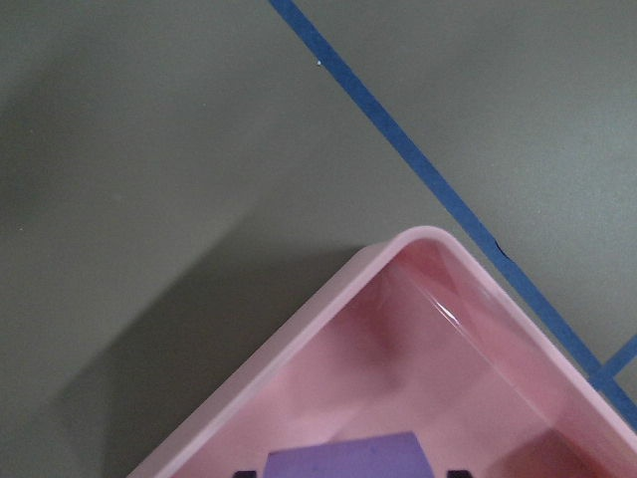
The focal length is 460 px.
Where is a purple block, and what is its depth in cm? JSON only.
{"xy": [390, 455], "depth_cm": 16.3}
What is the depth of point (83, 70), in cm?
24.8
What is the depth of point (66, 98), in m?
0.248
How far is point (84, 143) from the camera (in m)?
0.250
